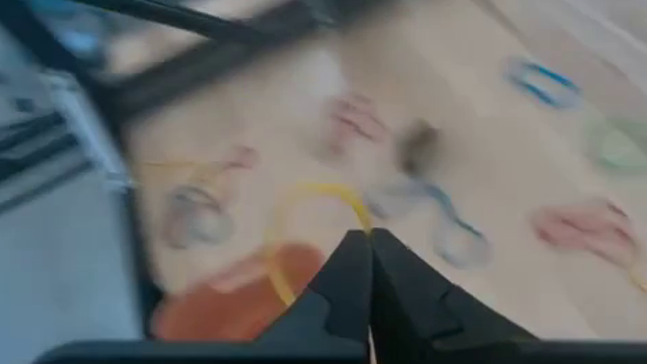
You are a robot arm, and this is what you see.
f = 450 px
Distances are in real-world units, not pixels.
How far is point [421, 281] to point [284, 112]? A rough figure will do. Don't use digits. Forty-eight centimetres.
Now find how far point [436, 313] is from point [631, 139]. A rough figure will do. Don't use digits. Forty-six centimetres.
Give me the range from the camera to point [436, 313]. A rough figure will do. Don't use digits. Seven centimetres.
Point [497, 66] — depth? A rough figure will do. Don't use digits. Fifty-one centimetres.
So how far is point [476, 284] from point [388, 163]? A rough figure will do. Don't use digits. Fifteen centimetres.
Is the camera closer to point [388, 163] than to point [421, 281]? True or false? False.
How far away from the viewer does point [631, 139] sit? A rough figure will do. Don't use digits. Forty-three centimetres.
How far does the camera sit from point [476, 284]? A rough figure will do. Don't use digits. Thirty-nine centimetres.
